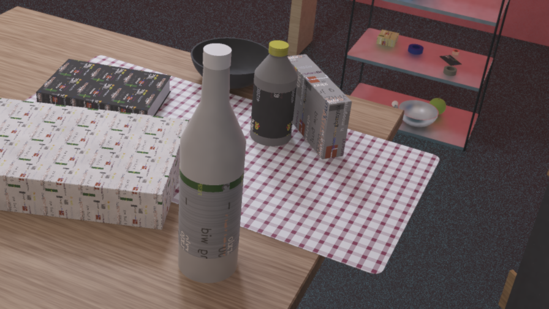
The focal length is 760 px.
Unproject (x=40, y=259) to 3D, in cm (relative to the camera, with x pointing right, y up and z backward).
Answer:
(-29.5, -13.2, -95.0)

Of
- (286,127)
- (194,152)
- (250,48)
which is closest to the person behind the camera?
(194,152)

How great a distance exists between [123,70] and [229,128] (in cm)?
54.1

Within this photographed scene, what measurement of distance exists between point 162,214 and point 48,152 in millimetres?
186

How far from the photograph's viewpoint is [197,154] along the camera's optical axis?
839 millimetres

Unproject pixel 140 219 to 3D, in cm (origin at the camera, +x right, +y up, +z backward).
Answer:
(-18.0, -8.7, -101.0)

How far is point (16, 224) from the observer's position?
3.291 feet

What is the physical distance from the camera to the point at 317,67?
4.066 feet

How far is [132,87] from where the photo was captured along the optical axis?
4.176ft

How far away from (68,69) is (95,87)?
81 mm

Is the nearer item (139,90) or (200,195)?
(200,195)

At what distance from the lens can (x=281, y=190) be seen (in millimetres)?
1115

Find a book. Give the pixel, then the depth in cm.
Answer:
[105,88], 126.2 cm

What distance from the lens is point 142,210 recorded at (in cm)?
100.1

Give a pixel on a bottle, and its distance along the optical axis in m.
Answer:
[211, 177], 0.852 m

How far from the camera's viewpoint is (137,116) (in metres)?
1.14

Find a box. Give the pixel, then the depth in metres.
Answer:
(320, 109), 1.171 metres

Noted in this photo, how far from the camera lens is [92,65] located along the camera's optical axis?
1327 mm

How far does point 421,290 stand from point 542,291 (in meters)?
1.46

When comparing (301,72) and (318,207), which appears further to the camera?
(301,72)
